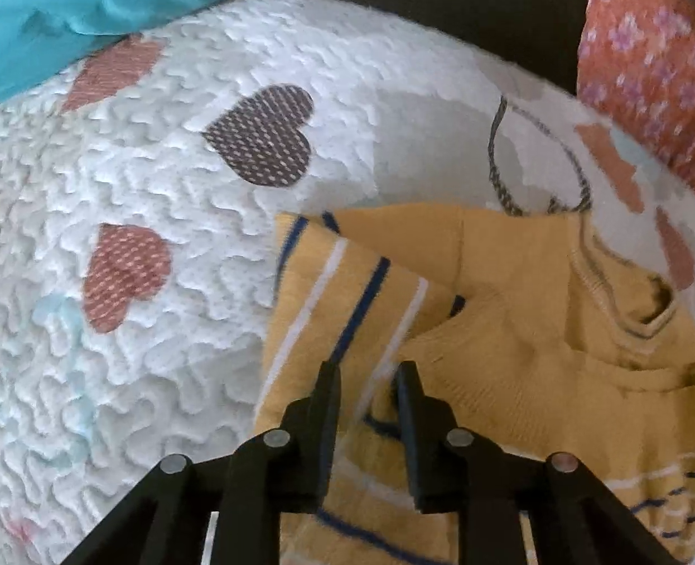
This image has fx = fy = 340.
> Find a heart-print quilt. Give the pixel, then the depth in inches.
<93, 186>, 6.4 inches
> Give me the range from the camera to the surface at <603, 408>. Report lengths in inches.
5.4 inches
> If you measured from the camera, would the surface at <125, 76> or the small yellow sweater at pixel <527, 365> be closer?
The small yellow sweater at pixel <527, 365>
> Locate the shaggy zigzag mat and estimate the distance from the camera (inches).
Not in this picture
> Find the depth of the surface at <350, 330>. Report lengths in inches.
5.5 inches
